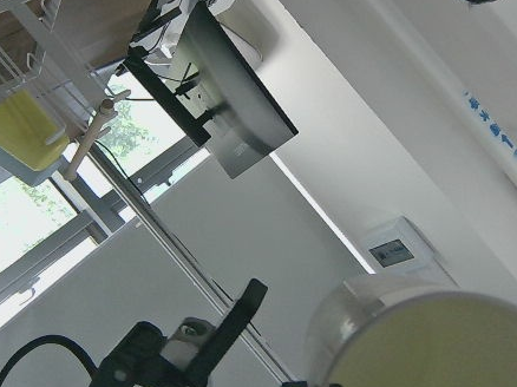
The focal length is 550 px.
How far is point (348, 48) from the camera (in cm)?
247.2
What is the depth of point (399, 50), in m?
2.565
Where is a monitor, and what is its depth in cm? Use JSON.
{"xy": [216, 98], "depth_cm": 120.3}
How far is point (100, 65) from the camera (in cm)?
105.1
